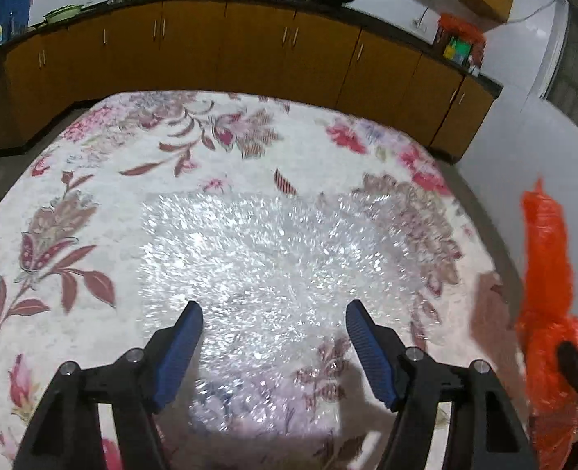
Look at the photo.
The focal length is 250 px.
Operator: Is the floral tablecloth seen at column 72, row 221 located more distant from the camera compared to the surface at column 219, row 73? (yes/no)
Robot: no
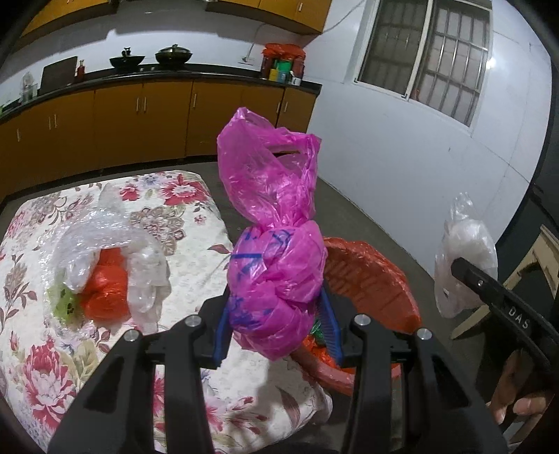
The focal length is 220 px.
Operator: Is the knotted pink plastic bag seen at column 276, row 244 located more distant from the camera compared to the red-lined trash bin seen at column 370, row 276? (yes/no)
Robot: no
